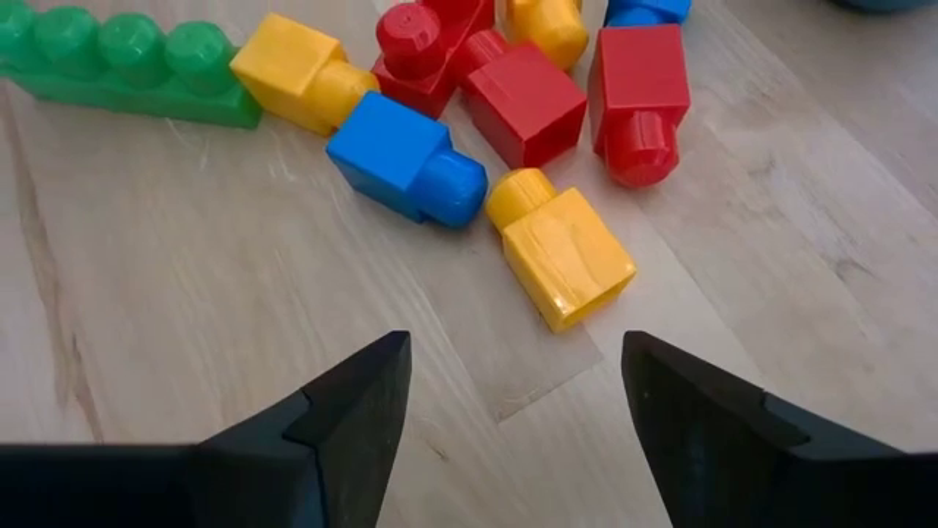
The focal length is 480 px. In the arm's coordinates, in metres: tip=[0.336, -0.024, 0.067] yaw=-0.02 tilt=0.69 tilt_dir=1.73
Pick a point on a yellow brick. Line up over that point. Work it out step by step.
Yellow brick: pixel (564, 251)
Going straight down, the gripper lands at: (528, 378)
Gap right in the picture ≈ 0.014 m
Gap up in the picture ≈ 0.039 m
Picture right, in the arm's axes = (cos(yaw), sin(yaw)) = (cos(-0.02), sin(-0.02)) = (1.000, -0.020)
Picture up, in the arm's axes = (-sin(yaw), cos(yaw)) = (0.020, 1.000)
Move = gap right × picture right + gap up × picture up = 0.014 × (1.000, -0.020) + 0.039 × (0.020, 1.000) = (0.015, 0.039) m
Target = tip + move = (0.336, -0.024) + (0.015, 0.039) = (0.351, 0.015) m
Length of the move = √(0.015² + 0.039²) = 0.042 m
Lined up to begin with (within 0.02 m)? 0.042 ≥ 0.02, so no
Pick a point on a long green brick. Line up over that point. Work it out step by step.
Long green brick: pixel (126, 62)
Going straight down, the gripper lands at: (528, 378)
Gap right in the picture ≈ -0.167 m
Gap up in the picture ≈ 0.131 m
Picture right, in the arm's axes = (cos(yaw), sin(yaw)) = (cos(-0.02), sin(-0.02)) = (1.000, -0.020)
Picture up, in the arm's axes = (-sin(yaw), cos(yaw)) = (0.020, 1.000)
Move = gap right × picture right + gap up × picture up = -0.167 × (1.000, -0.020) + 0.131 × (0.020, 1.000) = (-0.164, 0.134) m
Target = tip + move = (0.336, -0.024) + (-0.164, 0.134) = (0.172, 0.110) m
Length of the move = √((-0.164)² + 0.134²) = 0.212 m
Lined up to begin with (within 0.02 m)? 0.212 ≥ 0.02, so no
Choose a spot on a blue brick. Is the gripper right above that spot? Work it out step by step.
Blue brick: pixel (406, 162)
Going straight down, the gripper lands at: (528, 378)
Gap right in the picture ≈ -0.042 m
Gap up in the picture ≈ 0.076 m
Picture right, in the arm's axes = (cos(yaw), sin(yaw)) = (cos(-0.02), sin(-0.02)) = (1.000, -0.020)
Picture up, in the arm's axes = (-sin(yaw), cos(yaw)) = (0.020, 1.000)
Move = gap right × picture right + gap up × picture up = -0.042 × (1.000, -0.020) + 0.076 × (0.020, 1.000) = (-0.040, 0.077) m
Target = tip + move = (0.336, -0.024) + (-0.040, 0.077) = (0.296, 0.053) m
Length of the move = √((-0.040)² + 0.077²) = 0.087 m
Lined up (within 0.02 m)? 0.087 ≥ 0.02, so no
